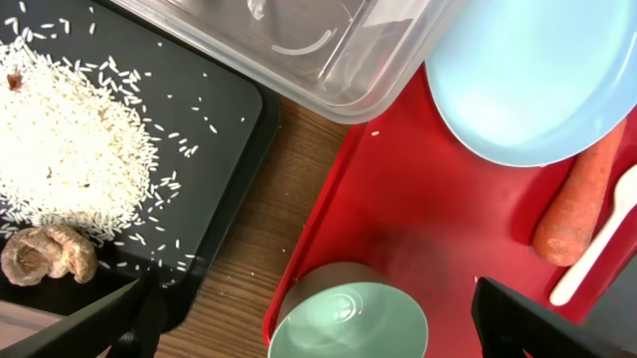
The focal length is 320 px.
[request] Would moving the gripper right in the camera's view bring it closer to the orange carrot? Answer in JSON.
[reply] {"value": "yes"}
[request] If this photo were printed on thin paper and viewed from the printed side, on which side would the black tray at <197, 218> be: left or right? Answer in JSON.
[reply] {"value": "left"}
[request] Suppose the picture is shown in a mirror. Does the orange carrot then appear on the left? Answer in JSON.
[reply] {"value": "yes"}
